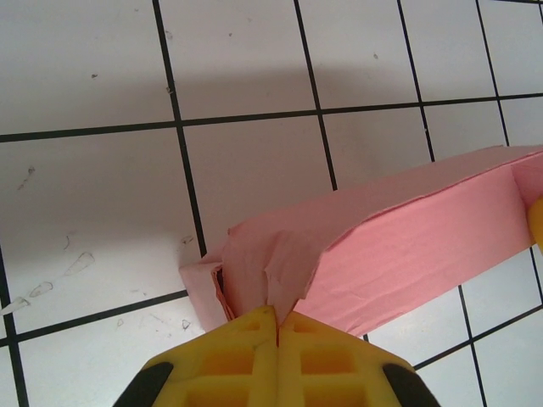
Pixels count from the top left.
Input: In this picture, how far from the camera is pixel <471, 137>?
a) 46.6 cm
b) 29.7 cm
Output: b
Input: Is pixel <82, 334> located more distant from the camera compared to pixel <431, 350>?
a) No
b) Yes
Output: a
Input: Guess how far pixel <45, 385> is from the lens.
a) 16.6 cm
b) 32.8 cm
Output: a
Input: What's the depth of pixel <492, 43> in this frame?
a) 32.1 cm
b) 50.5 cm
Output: a
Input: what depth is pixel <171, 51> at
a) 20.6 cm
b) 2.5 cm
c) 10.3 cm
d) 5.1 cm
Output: a
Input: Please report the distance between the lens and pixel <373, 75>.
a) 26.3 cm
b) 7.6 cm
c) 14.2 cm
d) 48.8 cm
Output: a
